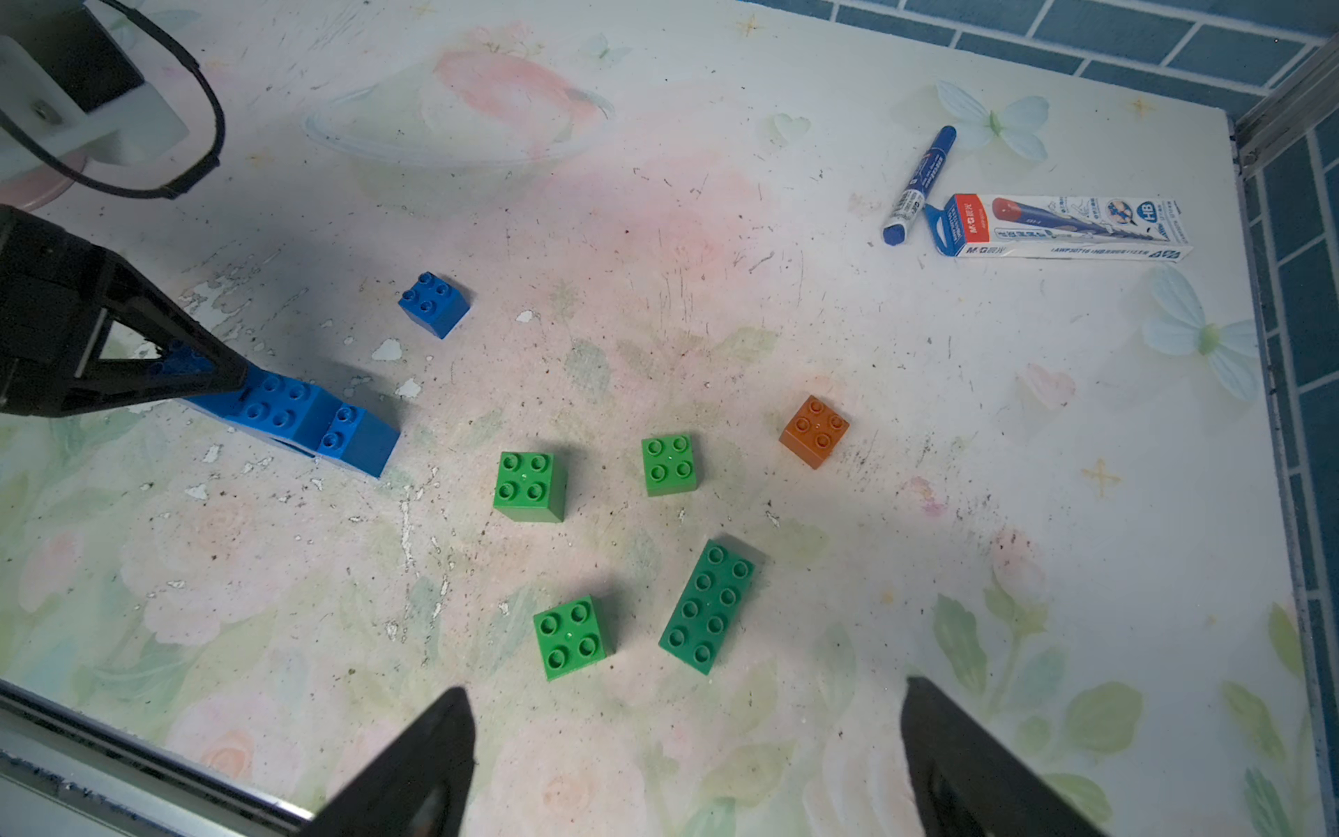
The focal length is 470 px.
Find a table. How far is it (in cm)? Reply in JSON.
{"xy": [943, 507], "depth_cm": 30.8}
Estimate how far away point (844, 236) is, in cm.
38.1
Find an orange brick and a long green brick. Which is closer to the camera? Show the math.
Orange brick: at (815, 430), depth ~ 30.4 cm
Long green brick: at (709, 607), depth ~ 26.8 cm
Depths: 26.8 < 30.4
Closer to the camera: long green brick
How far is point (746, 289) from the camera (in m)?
0.363
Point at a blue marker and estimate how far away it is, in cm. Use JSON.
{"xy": [918, 185], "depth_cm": 37.1}
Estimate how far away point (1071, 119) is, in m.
0.429
